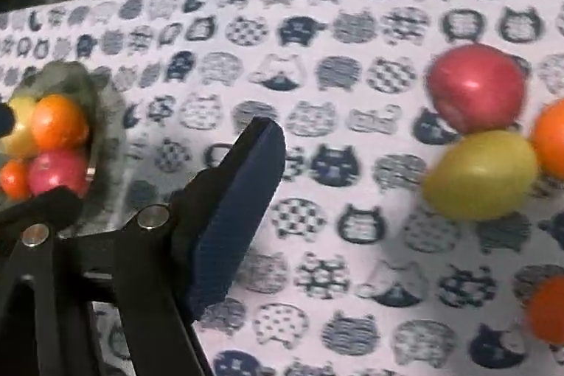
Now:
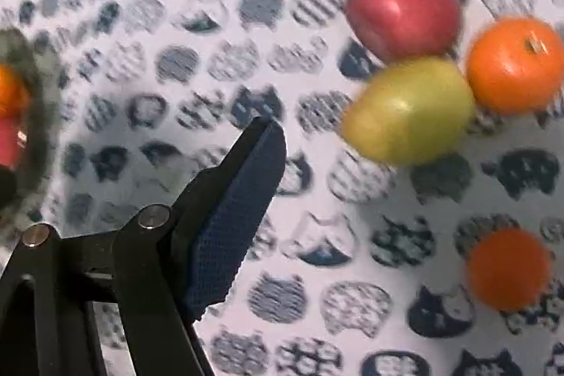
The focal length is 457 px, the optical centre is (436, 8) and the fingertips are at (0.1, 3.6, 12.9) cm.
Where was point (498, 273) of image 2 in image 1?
[549, 314]
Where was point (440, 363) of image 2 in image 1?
out of view
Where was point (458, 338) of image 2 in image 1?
[513, 369]
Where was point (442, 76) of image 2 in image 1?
[514, 147]
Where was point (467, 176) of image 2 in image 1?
[526, 231]
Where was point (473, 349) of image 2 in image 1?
out of view
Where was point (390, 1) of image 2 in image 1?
[469, 80]
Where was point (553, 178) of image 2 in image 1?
out of view
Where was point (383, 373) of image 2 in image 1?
out of view
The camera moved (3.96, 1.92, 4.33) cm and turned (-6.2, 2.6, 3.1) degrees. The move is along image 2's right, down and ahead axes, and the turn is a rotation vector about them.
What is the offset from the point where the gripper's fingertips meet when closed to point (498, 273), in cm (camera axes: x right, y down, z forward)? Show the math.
Match in image 1: (549, 314)
Lens distortion: too large to triangulate
Estimated depth ≈ 20.9 cm
Right of the camera ≈ 3.3 cm
Down from the camera ≈ 14.0 cm
Offset = (right, down, depth) - fingertips = (3.3, 14.0, 20.9) - (0.1, 3.6, 12.9) = (3.2, 10.4, 8.0) cm
Is that point where the fingertips would close? no
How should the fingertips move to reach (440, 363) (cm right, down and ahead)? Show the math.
Match in image 1: out of view, so can't triangulate
Estimated depth ≈ 19.9 cm
Right of the camera ≈ 0.2 cm
Down from the camera ≈ 20.0 cm
Offset = (right, down, depth) - fingertips = (0.2, 20.0, 19.9) - (0.1, 3.6, 12.9) = (0.1, 16.4, 7.0) cm
Is that point where the fingertips would close? no
